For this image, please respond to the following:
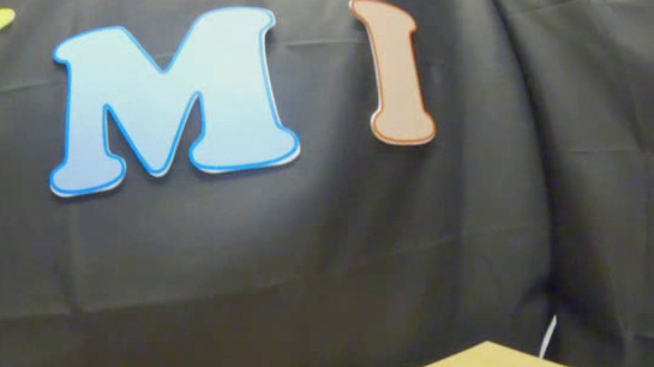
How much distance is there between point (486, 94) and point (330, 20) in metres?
0.398

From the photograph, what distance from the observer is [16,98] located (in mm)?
436

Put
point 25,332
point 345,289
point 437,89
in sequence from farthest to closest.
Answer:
1. point 437,89
2. point 345,289
3. point 25,332

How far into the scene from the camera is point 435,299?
2.306ft

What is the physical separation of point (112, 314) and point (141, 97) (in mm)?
372

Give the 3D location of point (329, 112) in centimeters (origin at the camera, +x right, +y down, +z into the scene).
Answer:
(0.6, -13.8, 64.1)

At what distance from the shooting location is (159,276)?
1.631 ft

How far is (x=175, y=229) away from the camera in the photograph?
518 mm

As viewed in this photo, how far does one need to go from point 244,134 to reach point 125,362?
0.440m

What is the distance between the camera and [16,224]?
41.5 centimetres

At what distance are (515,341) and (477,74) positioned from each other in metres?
0.720

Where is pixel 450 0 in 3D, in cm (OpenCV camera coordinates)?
(32.7, -54.0, 85.0)

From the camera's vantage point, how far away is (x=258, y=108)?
598 millimetres

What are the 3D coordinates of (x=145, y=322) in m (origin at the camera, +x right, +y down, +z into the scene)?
(-0.262, 0.224, 0.479)

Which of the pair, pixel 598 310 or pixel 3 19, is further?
pixel 598 310

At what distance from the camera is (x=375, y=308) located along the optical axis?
639mm

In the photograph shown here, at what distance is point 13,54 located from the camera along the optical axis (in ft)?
1.438

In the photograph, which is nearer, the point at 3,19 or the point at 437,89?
the point at 3,19

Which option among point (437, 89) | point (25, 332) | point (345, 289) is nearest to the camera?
point (25, 332)

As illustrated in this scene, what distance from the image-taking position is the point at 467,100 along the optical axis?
2.649 feet

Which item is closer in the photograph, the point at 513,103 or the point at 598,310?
the point at 598,310

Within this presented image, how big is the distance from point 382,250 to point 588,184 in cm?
50.7

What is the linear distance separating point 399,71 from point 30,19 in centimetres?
67.8
